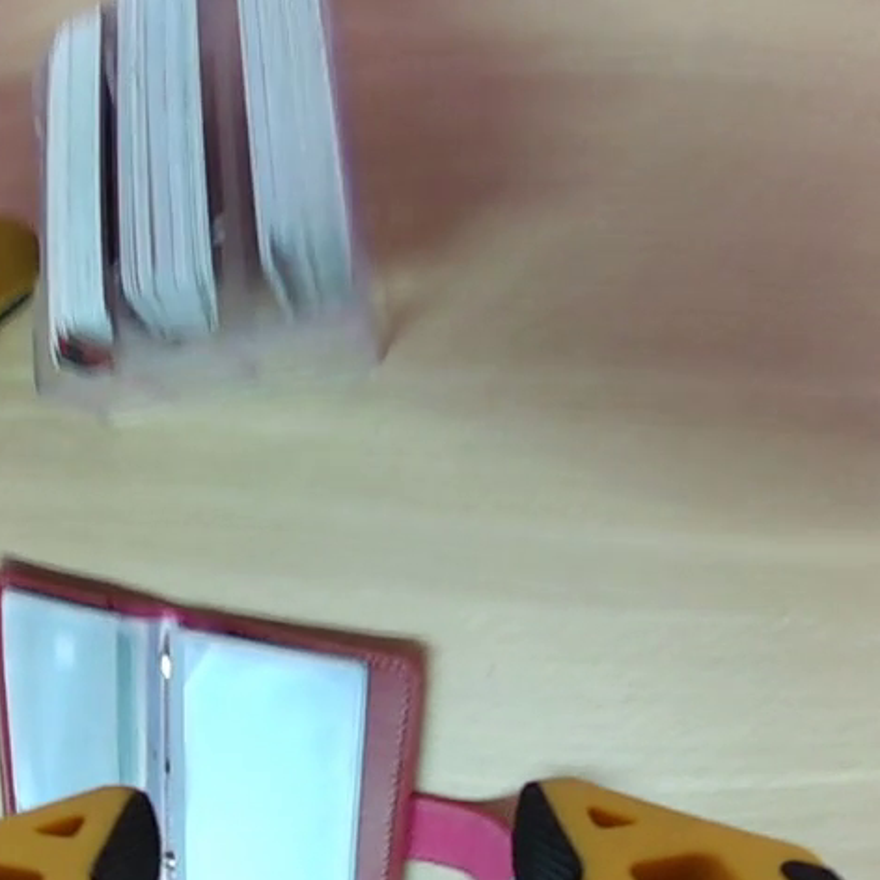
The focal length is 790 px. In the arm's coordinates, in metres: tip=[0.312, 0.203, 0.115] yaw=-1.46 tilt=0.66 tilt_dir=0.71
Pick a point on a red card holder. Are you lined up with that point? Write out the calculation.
Red card holder: pixel (396, 664)
Where the gripper would land if lowered vertically: (510, 650)
Gap right in the image ≈ -0.030 m
Gap up in the image ≈ -0.005 m
Image right, in the arm's axes = (cos(yaw), sin(yaw)) = (cos(-1.46), sin(-1.46)) = (0.111, -0.994)
Image up, in the arm's axes = (-sin(yaw), cos(yaw)) = (0.994, 0.111)
Move = gap right · image right + gap up · image up = -0.030 · (0.111, -0.994) + (-0.005) · (0.994, 0.111) = (-0.008, 0.029) m
Goal = tip + move = (0.312, 0.203) + (-0.008, 0.029) = (0.304, 0.232) m
Length of the move = √((-0.008)² + 0.029²) = 0.030 m
Lined up (within 0.02 m)? 0.030 ≥ 0.02, so no
